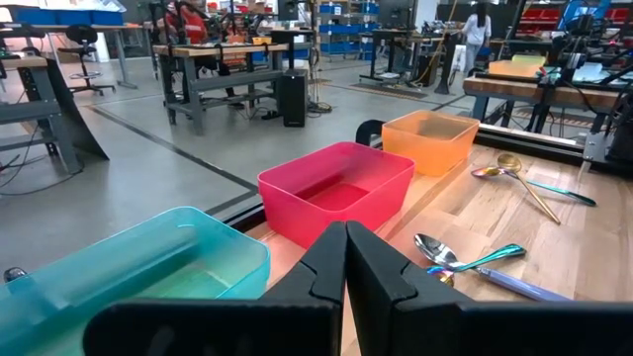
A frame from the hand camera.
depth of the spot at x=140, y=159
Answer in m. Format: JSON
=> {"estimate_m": 2.86}
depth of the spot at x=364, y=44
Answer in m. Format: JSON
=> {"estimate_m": 6.28}
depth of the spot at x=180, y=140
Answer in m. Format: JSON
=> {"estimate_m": 3.32}
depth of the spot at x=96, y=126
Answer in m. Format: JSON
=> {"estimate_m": 3.66}
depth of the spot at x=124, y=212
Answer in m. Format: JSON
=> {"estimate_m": 2.08}
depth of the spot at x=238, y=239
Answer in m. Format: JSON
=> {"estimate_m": 0.27}
